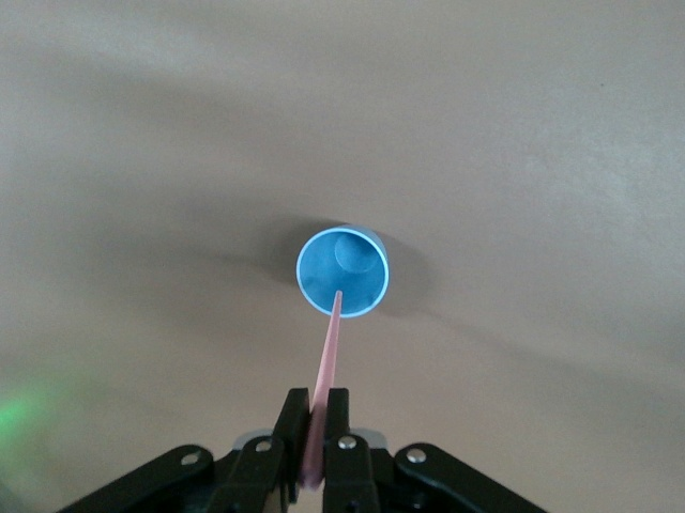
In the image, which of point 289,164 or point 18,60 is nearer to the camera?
point 289,164

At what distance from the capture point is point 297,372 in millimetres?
495

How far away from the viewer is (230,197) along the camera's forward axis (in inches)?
18.23

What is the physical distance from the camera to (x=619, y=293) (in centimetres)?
41.7

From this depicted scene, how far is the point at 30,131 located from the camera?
489mm

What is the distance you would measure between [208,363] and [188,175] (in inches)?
9.03

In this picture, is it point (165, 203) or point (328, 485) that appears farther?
point (165, 203)

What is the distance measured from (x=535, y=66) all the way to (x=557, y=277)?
0.207m

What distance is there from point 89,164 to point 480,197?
44.6 cm

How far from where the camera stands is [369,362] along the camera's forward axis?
18.77 inches

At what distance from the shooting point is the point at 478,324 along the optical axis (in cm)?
44.7

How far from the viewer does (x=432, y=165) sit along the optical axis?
420 mm

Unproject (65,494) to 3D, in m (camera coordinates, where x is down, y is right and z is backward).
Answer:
(0.345, -0.408, -0.599)

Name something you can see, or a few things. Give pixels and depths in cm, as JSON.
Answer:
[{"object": "chopstick", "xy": [329, 353], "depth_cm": 20.2}]

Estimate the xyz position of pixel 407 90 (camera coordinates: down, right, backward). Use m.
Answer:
(-0.167, 0.062, -0.410)

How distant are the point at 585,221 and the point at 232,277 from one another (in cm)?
38.2

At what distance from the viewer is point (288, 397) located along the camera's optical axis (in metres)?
0.151

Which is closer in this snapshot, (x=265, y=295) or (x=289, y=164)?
(x=289, y=164)
